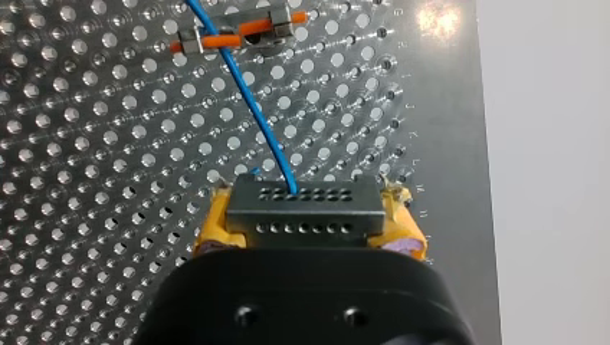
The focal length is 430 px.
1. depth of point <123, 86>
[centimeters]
roughly 28.8 centimeters
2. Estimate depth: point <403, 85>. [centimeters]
roughly 31.4 centimeters
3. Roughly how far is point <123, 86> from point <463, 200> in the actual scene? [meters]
roughly 0.263 meters
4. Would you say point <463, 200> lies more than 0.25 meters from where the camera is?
yes
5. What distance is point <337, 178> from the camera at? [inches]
roughly 13.2 inches
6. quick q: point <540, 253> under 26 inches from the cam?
yes
